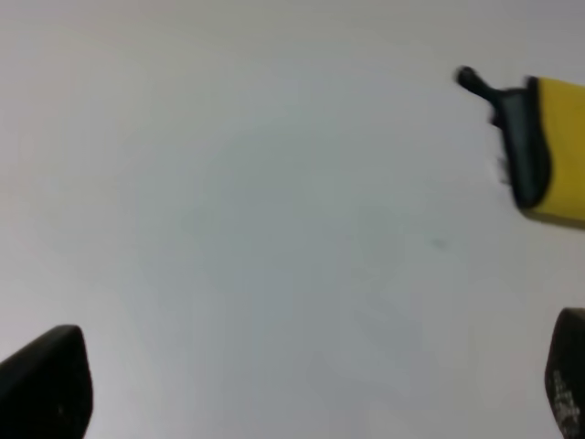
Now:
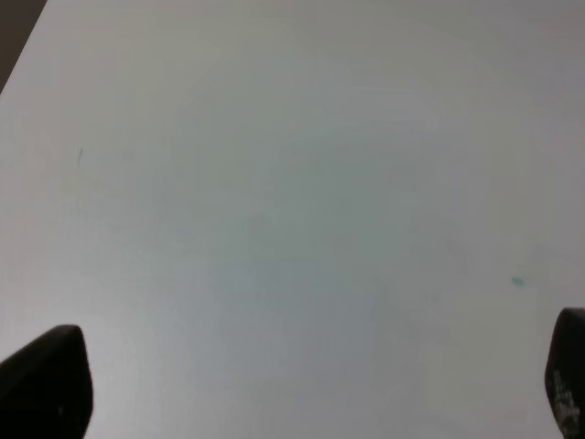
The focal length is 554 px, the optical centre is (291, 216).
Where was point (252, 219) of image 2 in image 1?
[174, 228]
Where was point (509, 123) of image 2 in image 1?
[411, 92]
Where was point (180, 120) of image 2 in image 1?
[82, 138]
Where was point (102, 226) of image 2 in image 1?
[15, 263]
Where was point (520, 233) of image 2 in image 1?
[436, 197]
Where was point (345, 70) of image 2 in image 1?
[246, 64]
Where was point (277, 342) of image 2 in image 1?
[218, 348]
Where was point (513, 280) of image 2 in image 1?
[436, 243]
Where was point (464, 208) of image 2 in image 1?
[381, 182]
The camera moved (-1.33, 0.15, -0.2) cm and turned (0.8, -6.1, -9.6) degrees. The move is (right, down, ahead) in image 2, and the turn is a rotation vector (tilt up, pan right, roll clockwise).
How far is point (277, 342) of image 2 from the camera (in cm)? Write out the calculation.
Match in image 1: (218, 348)
Lens distortion: small
Without the rotation = (218, 348) rotated by (-0.8, 6.1, 9.6) degrees = (256, 346)
Parallax in x = 256 - 277 = -21 px
Pixels from centre = 256 - 291 = -35 px
Depth = (focal length × move right - pixels from centre × move ahead) / parallax = (554 × (-1.33) - (-35) × (-0.2)) / (-21) = (-736.82 - 7) / (-21) = -743.82 / (-21) = 35.4 cm
